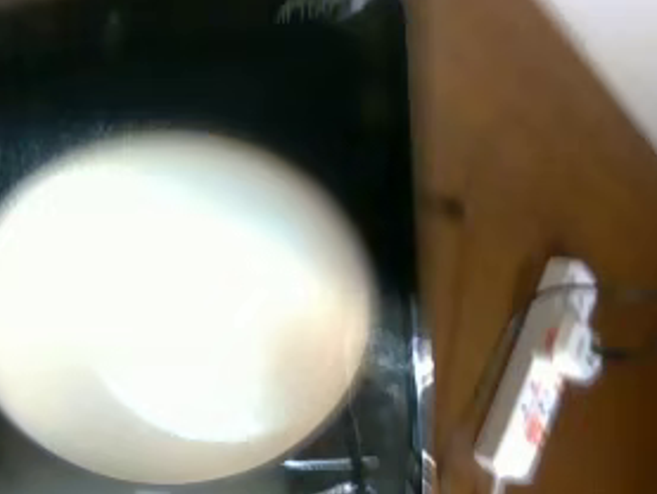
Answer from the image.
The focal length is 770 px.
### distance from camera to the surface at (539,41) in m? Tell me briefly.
Its depth is about 0.720 m.

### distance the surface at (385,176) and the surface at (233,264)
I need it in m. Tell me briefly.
About 0.024 m.

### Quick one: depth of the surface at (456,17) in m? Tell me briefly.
I'd say 0.648 m.

